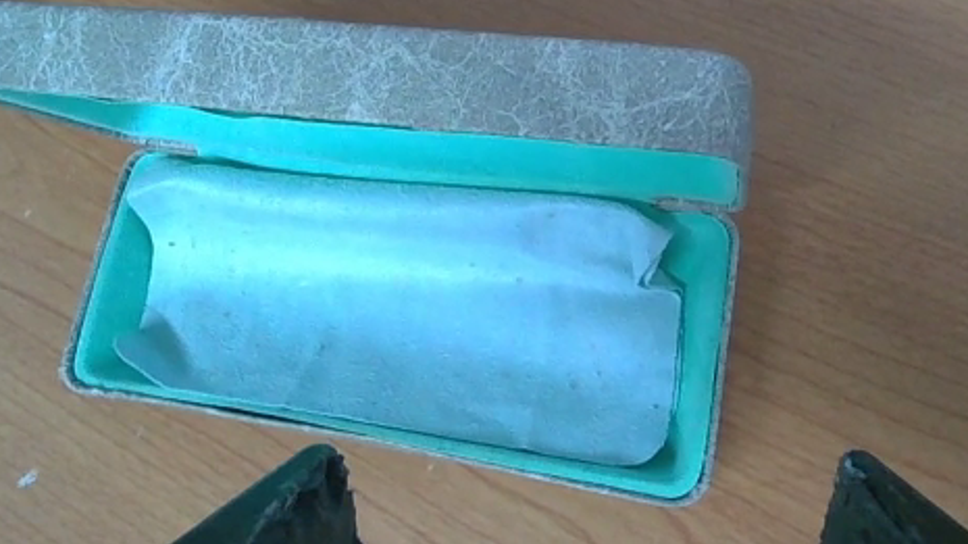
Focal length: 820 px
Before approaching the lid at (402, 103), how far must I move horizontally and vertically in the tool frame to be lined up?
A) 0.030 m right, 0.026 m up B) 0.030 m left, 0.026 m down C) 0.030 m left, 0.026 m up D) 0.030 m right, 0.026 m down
C
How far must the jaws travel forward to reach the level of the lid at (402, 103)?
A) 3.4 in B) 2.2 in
B
